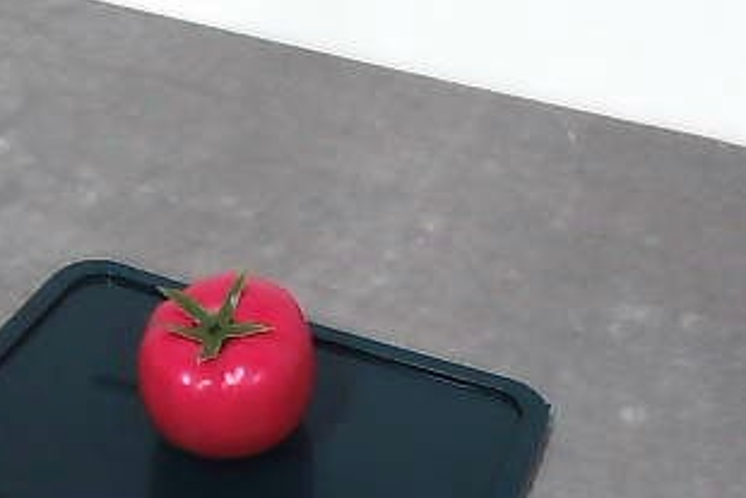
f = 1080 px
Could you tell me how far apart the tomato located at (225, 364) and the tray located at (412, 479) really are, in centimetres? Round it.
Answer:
Straight line: 10 cm.
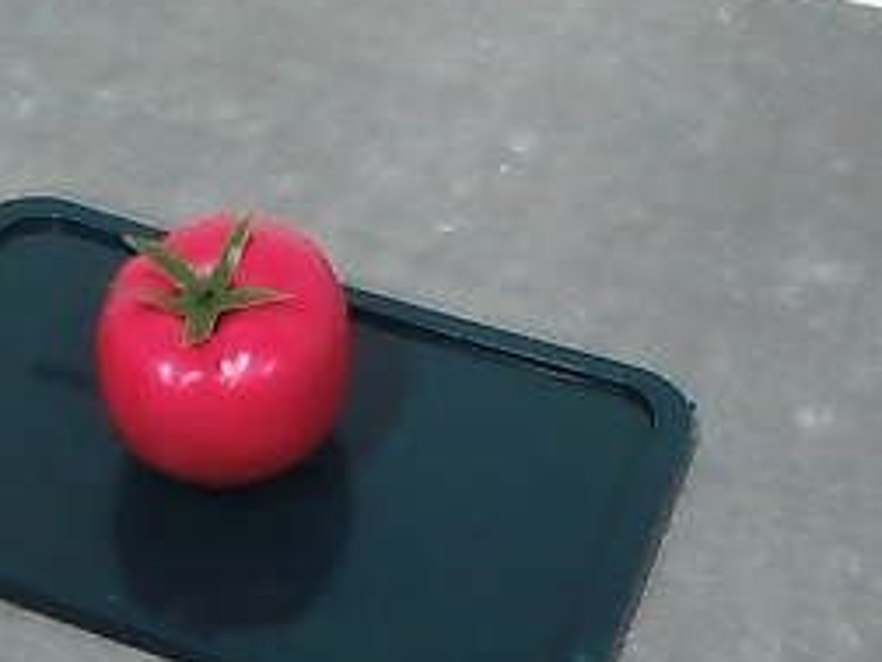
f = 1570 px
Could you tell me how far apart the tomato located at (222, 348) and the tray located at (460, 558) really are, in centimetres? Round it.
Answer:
Straight line: 10 cm.
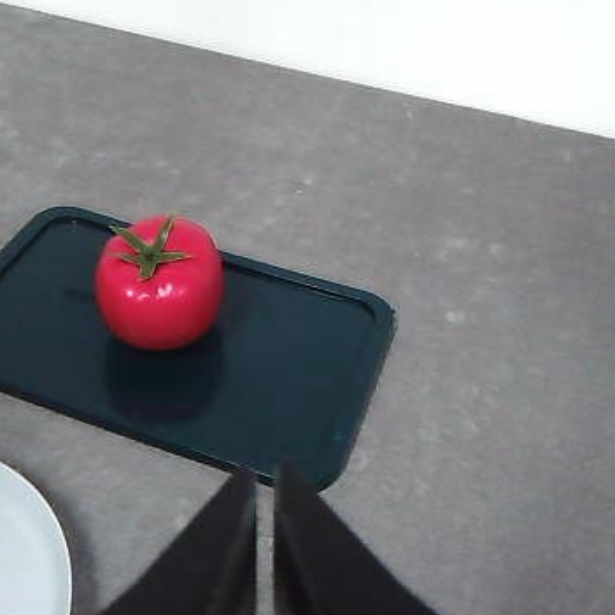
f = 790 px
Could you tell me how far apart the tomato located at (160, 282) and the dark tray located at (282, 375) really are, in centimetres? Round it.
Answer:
Straight line: 10 cm.
